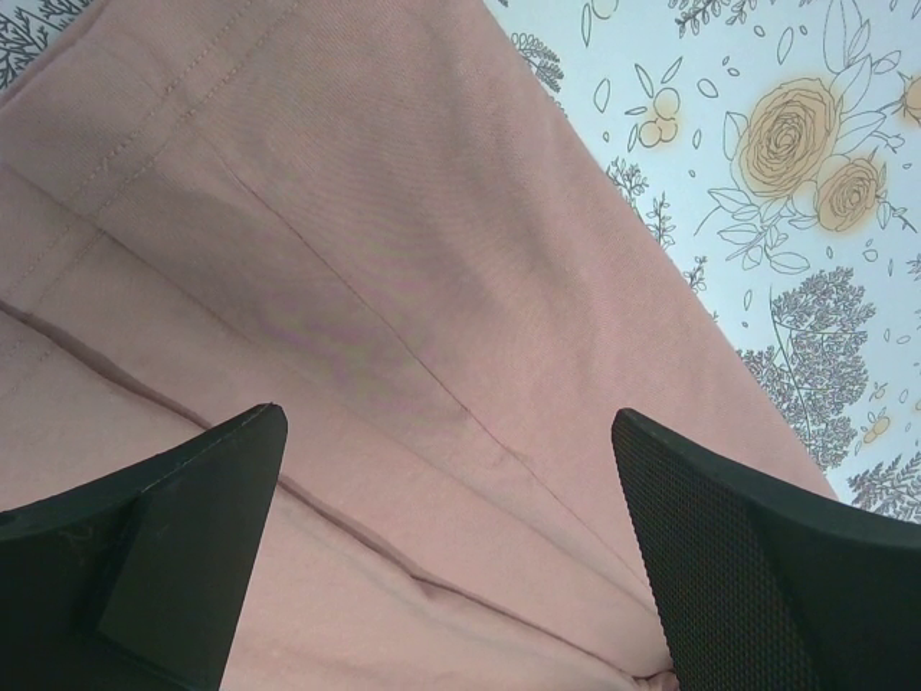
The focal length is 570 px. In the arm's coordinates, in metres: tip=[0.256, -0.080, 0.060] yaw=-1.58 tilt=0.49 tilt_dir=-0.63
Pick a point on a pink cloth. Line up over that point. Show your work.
Pink cloth: pixel (327, 209)
Where the gripper would land: (403, 340)
Offset right in the image ≈ -0.020 m
Offset up in the image ≈ 0.045 m
Image right, in the arm's axes = (cos(yaw), sin(yaw)) = (cos(-1.58), sin(-1.58)) = (-0.009, -1.000)
Image up, in the arm's axes = (-sin(yaw), cos(yaw)) = (1.000, -0.009)
Move = offset right * image right + offset up * image up = -0.020 * (-0.009, -1.000) + 0.045 * (1.000, -0.009) = (0.045, 0.020) m
Goal = tip + move = (0.256, -0.080) + (0.045, 0.020) = (0.301, -0.060) m
Length of the move = sqrt(0.045^2 + 0.020^2) = 0.049 m
Lined up before moving (within 0.02 m)? 0.049 >= 0.02, so no
